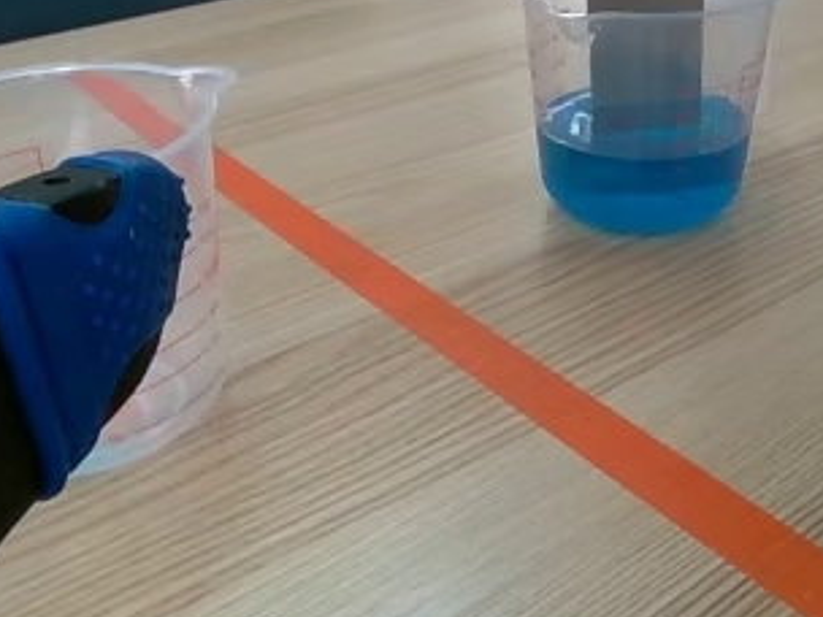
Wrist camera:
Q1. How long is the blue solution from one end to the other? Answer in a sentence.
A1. Physically, the blue solution is about 0.073 metres in length.

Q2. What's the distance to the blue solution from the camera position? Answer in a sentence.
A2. In camera coordinates, the blue solution has a depth of 0.370 metres.

